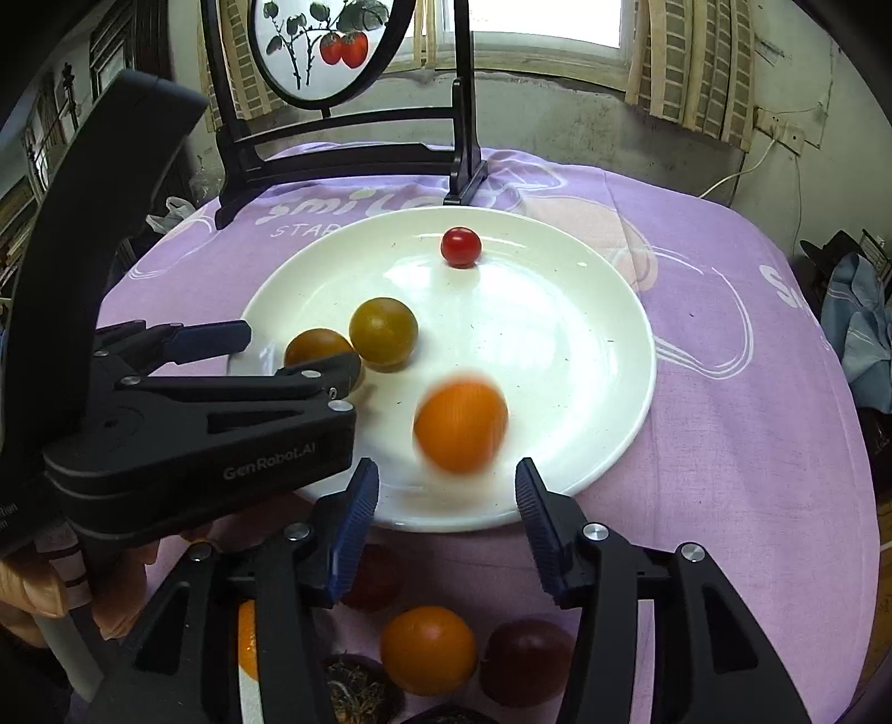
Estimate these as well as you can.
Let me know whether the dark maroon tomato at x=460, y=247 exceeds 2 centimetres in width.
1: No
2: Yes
2
